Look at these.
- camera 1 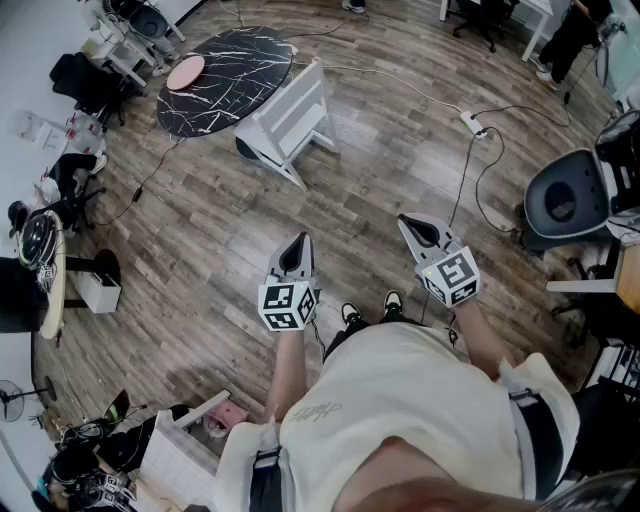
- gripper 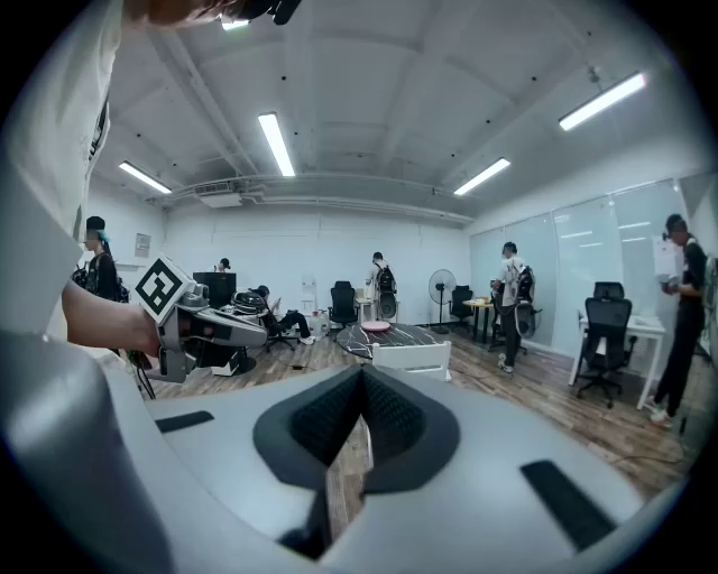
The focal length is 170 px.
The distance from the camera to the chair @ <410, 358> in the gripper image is seventy centimetres.
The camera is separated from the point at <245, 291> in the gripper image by one hundred eighty-four centimetres.
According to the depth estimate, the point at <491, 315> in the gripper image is two hundred eighty-two centimetres from the camera.
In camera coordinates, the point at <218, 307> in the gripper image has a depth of one hundred fifty-eight centimetres.
